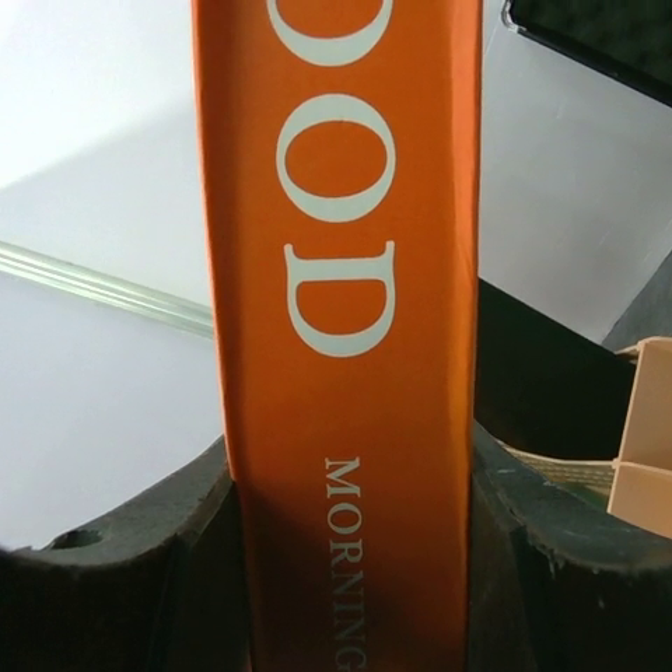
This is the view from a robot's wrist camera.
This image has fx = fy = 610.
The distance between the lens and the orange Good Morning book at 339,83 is 79 mm.
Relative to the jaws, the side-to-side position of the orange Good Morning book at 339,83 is 2 mm left.
